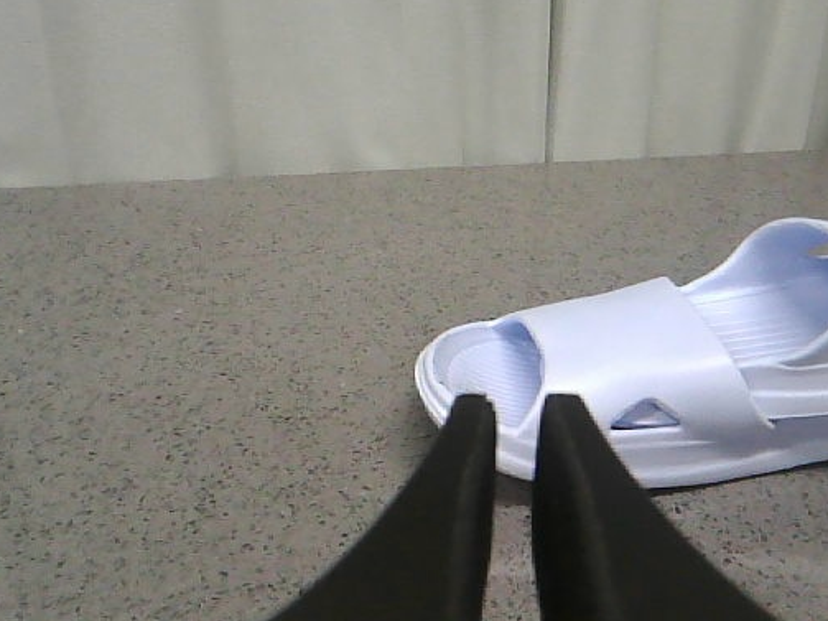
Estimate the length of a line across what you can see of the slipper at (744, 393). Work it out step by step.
Actual size ≈ 10.2 cm
Opposite edges: (720, 265), (760, 474)
Size in the image = √((760 - 720)² + (474 - 265)²) = 213 px
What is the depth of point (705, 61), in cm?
70.7
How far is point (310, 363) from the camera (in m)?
0.401
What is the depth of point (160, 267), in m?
0.475
